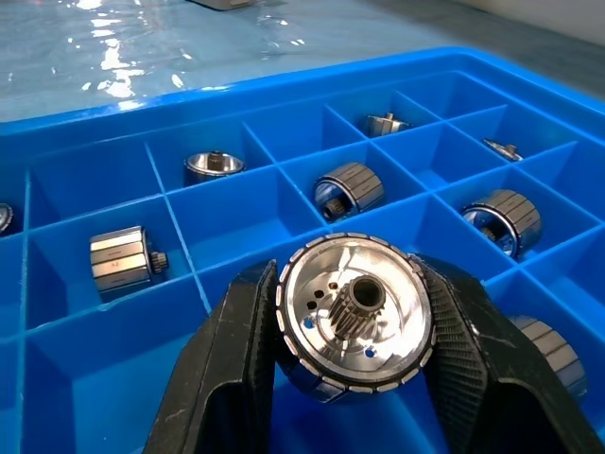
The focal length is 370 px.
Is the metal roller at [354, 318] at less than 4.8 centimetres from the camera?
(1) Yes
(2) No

2

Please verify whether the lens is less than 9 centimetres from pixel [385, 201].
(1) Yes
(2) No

2

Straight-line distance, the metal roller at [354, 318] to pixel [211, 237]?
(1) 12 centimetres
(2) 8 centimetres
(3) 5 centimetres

1

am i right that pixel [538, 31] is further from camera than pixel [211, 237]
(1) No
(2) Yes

2

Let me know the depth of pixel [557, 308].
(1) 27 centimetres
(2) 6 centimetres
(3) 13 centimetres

3

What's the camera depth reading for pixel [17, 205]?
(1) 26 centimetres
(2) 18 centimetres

2

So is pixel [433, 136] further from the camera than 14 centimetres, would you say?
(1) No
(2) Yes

2

